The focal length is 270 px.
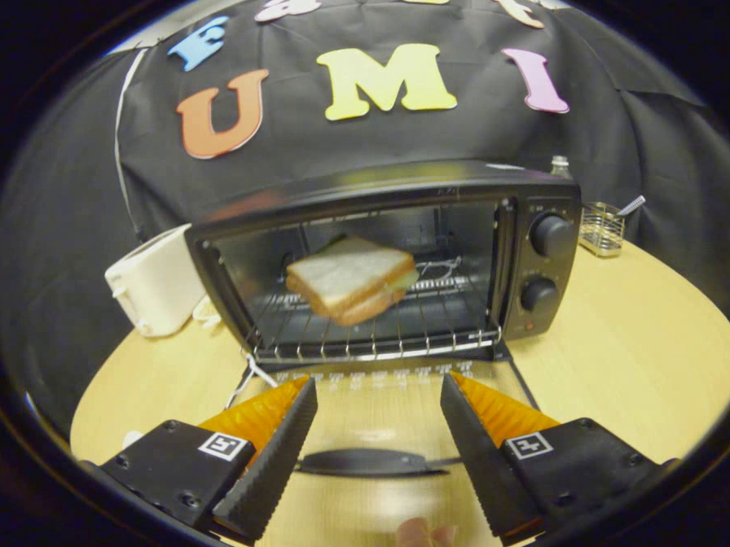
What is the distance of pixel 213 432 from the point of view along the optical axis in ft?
0.228

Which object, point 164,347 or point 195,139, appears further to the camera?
point 195,139

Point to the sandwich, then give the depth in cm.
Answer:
[352, 278], 23.7 cm

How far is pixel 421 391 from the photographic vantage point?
23.4cm

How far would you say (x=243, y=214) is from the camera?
0.628 ft

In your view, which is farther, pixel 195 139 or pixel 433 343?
pixel 195 139

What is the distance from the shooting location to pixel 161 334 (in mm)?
379

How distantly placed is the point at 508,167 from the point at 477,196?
0.121 metres

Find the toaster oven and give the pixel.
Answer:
[391, 257]

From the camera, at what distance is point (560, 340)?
23.9 cm

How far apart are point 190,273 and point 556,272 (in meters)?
0.574

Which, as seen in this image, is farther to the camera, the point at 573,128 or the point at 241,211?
the point at 573,128

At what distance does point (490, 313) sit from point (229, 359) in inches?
13.10

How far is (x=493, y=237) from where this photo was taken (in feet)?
0.649

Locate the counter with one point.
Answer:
[635, 347]

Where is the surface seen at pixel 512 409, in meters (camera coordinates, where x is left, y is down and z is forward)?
(-0.066, 0.071, 0.093)

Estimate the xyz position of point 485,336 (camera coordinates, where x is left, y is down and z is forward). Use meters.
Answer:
(-0.113, 0.068, 0.226)

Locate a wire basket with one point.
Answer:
(601, 229)

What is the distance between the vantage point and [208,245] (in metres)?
0.207

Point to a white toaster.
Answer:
(155, 282)

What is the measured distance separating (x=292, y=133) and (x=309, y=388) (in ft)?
2.433

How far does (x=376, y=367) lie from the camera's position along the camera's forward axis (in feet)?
0.903
